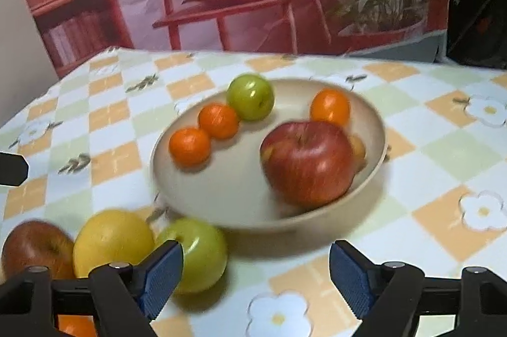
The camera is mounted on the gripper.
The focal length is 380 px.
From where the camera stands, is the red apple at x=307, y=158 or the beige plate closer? The red apple is in front.
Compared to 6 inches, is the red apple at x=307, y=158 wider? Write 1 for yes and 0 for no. 0
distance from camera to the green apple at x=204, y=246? Roughly 8 inches from the viewpoint.
